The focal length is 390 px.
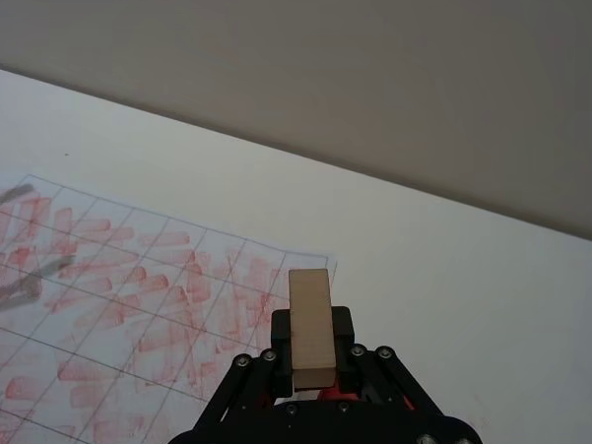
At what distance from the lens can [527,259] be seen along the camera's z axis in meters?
0.285

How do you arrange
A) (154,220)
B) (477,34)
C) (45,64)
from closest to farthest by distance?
(477,34)
(154,220)
(45,64)

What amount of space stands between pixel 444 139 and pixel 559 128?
0.246 feet

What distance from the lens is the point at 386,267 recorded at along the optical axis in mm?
283

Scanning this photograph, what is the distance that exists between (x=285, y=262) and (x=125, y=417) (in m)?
0.138

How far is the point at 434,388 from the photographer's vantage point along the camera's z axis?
238 millimetres

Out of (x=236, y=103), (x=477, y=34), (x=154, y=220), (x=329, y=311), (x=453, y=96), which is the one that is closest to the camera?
(x=329, y=311)

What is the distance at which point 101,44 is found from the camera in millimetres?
371

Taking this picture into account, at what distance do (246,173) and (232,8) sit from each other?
0.128 m

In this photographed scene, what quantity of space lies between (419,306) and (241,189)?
165 millimetres

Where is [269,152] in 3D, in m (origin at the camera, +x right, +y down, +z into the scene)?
(-0.024, -0.063, 0.351)

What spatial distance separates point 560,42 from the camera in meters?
0.222

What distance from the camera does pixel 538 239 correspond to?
0.966ft

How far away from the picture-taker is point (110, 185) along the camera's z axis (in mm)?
322

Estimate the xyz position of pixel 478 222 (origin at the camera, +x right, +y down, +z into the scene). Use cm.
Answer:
(14.4, 0.1, 30.3)

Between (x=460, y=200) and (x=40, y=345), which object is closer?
(x=40, y=345)

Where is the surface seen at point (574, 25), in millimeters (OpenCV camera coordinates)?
(156, -110, 213)

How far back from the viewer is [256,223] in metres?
0.303

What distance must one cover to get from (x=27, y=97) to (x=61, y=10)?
91 millimetres

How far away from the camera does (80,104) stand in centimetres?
37.7

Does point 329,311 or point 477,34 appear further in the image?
point 477,34

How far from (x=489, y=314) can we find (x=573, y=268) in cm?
8.0

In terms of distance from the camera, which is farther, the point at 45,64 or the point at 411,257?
the point at 45,64
